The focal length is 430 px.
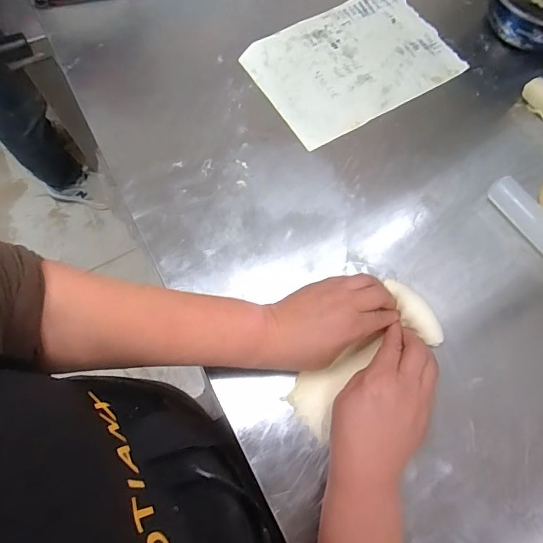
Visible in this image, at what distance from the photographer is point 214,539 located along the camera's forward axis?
0.976ft

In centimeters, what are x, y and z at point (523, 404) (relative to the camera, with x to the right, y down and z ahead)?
(24.4, 12.9, 39.9)

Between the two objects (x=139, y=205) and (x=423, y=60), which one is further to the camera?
(x=423, y=60)

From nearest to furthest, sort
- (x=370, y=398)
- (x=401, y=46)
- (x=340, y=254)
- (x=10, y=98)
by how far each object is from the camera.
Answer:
(x=370, y=398), (x=340, y=254), (x=401, y=46), (x=10, y=98)

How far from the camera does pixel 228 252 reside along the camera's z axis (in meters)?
0.463

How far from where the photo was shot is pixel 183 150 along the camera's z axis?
1.695 feet

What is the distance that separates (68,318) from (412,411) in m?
0.274

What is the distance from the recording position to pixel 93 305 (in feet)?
1.024

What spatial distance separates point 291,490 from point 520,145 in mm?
471

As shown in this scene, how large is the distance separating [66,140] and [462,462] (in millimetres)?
1521

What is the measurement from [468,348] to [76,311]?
35.7 centimetres

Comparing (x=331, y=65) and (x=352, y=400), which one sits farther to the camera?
(x=331, y=65)

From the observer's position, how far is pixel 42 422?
21.9 cm

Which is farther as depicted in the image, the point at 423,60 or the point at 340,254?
the point at 423,60

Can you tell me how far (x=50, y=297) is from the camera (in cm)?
29.7

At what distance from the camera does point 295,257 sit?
45.8cm

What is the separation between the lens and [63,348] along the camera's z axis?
307 mm

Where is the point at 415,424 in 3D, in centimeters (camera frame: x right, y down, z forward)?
(12.1, 12.8, 35.2)

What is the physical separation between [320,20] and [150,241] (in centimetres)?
38.9

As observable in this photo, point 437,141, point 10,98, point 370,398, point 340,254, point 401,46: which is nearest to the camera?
point 370,398

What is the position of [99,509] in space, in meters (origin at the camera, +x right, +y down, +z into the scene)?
(-0.078, 0.109, 0.203)

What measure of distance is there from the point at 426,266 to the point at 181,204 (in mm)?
279

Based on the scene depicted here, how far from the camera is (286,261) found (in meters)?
0.458
